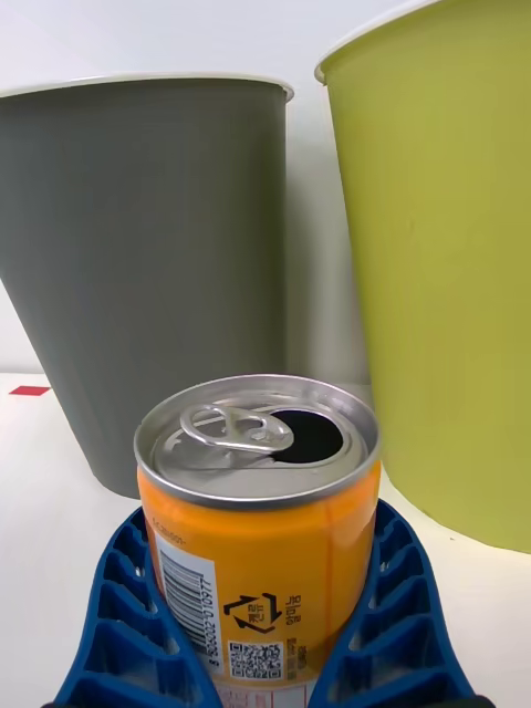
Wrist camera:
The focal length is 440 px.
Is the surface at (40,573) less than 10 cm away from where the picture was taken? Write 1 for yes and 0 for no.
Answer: 0
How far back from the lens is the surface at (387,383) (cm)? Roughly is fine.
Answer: 23 cm
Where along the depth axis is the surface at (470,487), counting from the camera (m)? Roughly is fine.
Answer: 0.21 m
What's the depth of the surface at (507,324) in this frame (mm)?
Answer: 163 mm
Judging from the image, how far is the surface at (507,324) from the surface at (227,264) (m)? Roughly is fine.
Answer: 0.13 m
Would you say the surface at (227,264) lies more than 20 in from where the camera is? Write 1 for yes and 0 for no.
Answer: 0
